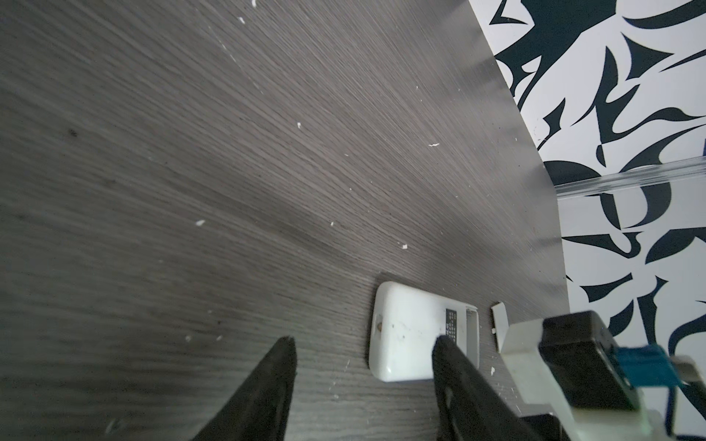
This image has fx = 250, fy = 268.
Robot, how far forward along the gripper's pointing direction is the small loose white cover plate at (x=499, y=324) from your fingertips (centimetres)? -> 14.3cm.
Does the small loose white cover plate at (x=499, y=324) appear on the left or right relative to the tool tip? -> Right.
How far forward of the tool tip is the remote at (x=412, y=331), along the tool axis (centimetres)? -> 5.1cm.
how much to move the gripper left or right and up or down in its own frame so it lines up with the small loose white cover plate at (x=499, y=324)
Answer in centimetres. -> Right 16.7cm; down 15.8cm.
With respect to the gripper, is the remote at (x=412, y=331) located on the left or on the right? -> Right.
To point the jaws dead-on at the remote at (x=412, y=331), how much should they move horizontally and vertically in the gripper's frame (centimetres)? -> Right 3.6cm; down 5.3cm.
